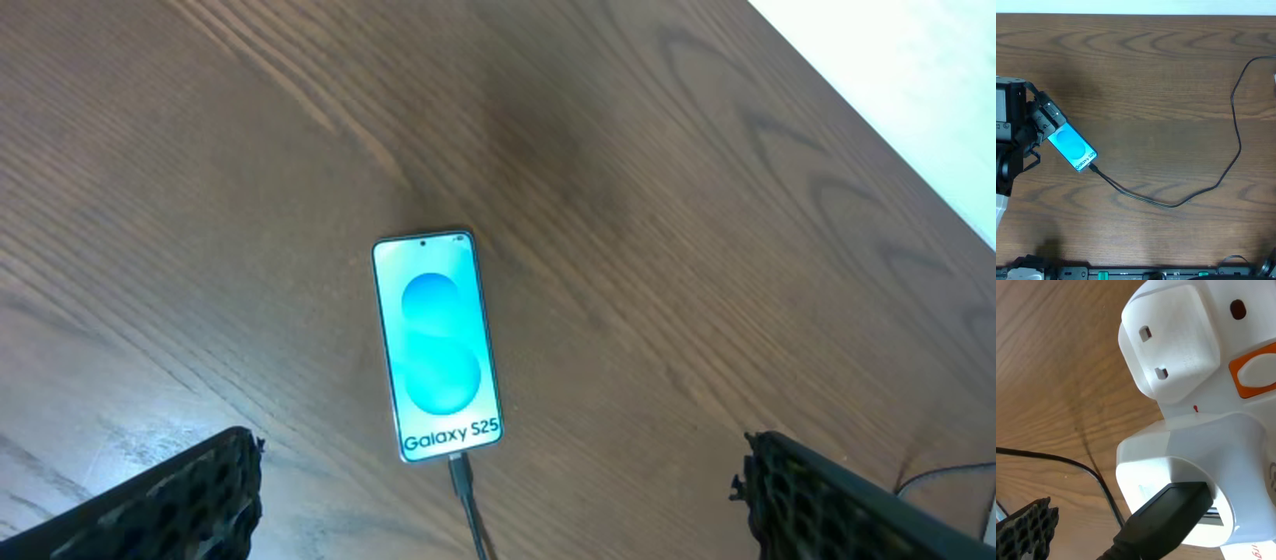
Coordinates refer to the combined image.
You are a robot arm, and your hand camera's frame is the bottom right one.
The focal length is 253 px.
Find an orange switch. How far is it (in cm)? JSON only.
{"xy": [1263, 367], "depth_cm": 8.9}
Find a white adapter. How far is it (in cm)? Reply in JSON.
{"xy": [1232, 466], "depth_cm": 7.4}
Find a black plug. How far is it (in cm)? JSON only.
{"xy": [1162, 509], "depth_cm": 7.0}
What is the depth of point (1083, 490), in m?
0.267
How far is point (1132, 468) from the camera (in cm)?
9.8
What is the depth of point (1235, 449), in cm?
7.5
